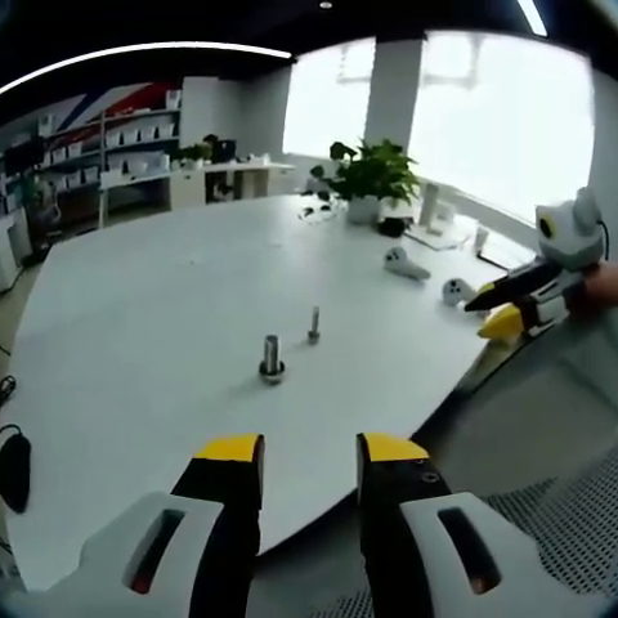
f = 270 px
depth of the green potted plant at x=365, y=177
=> about 90.5 cm
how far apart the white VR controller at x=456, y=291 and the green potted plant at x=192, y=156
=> about 335.6 cm
